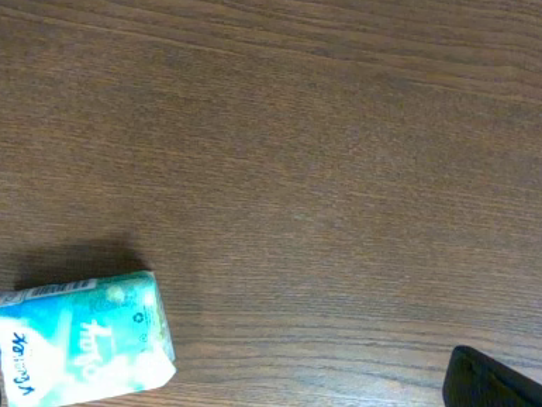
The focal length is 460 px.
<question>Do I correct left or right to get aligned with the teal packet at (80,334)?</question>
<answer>left</answer>
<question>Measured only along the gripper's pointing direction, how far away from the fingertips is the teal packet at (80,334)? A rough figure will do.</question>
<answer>9 centimetres</answer>
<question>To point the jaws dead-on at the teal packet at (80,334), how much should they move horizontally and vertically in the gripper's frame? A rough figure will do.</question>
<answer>6 centimetres left, 6 centimetres down</answer>
